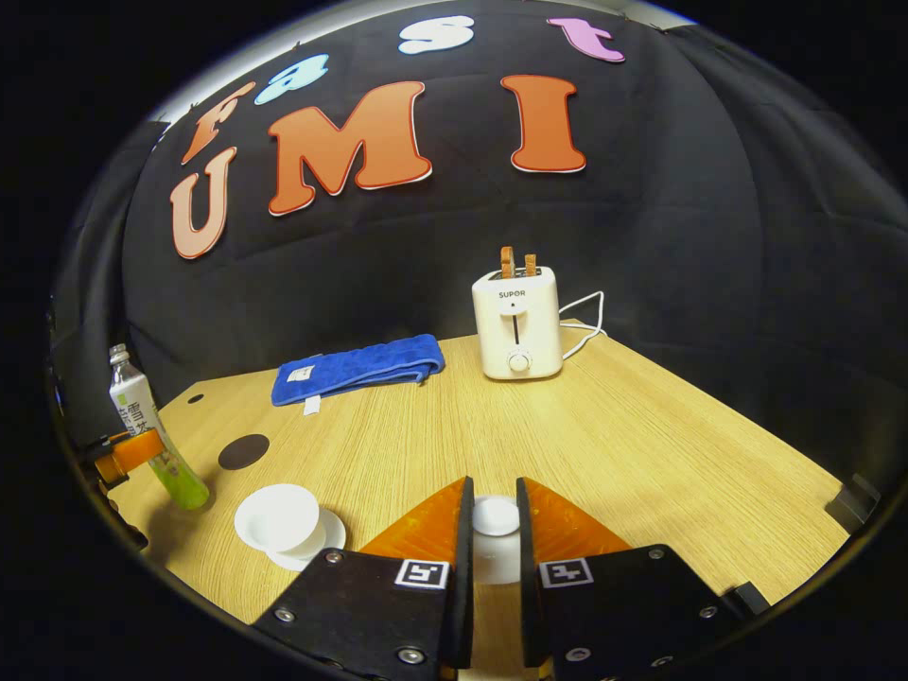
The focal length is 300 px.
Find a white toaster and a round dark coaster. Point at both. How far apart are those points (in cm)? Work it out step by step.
White toaster: at (515, 301), depth ≈ 41.3 cm
Round dark coaster: at (246, 447), depth ≈ 31.8 cm
Gap in the image plane ≈ 46.5 cm
Depth gap = 41.3 − 31.8 = 9.5 cm
Straight-line distance = √(gap in the image plane² + depth gap²) = √(46.5² + 9.5²) = 47.5 cm
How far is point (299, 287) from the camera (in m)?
0.561
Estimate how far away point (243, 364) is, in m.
0.615
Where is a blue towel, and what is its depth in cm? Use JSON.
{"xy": [401, 360], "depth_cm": 53.8}
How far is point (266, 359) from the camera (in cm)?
62.1
